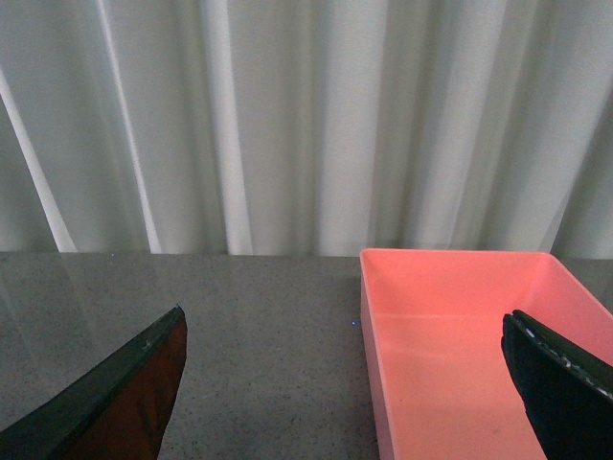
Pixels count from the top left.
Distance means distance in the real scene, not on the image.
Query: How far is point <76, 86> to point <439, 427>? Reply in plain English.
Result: approx 65.8 cm
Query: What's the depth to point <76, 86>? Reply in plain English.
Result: Approximately 55.9 cm.
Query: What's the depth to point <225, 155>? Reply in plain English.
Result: Roughly 58.6 cm from the viewpoint.
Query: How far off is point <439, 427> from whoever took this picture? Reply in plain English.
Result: Estimated at 39.2 cm.
